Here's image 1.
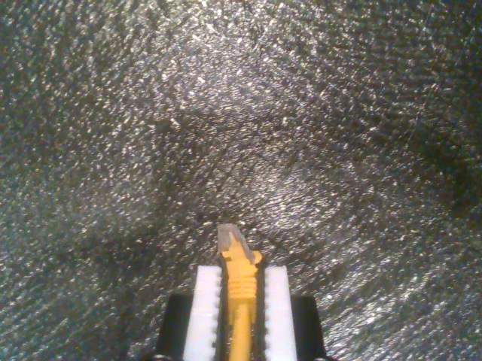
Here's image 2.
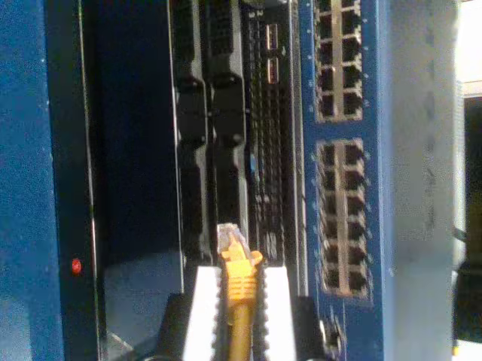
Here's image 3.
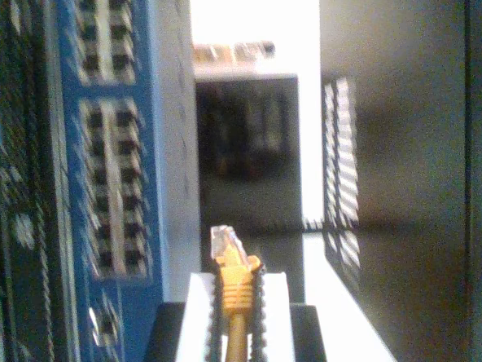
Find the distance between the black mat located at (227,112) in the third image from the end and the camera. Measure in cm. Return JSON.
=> {"estimate_cm": 25.4}
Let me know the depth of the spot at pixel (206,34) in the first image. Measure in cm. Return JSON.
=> {"estimate_cm": 25.5}
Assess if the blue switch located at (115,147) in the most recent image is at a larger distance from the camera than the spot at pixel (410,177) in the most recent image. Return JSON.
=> {"estimate": false}
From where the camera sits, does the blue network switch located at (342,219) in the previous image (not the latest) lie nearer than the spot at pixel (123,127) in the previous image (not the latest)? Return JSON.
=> {"estimate": true}
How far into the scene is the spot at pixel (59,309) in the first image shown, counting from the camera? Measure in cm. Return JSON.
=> {"estimate_cm": 24.7}
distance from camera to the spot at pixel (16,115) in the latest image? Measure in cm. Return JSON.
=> {"estimate_cm": 22.4}
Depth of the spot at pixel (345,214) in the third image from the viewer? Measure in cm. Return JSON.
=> {"estimate_cm": 51.1}
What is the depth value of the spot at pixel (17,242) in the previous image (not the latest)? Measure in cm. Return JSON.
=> {"estimate_cm": 32.0}
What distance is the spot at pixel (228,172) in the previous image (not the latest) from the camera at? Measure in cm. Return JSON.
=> {"estimate_cm": 27.3}
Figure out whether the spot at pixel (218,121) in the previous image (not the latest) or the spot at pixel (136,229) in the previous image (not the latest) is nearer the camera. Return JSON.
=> {"estimate": "spot at pixel (218,121) in the previous image (not the latest)"}
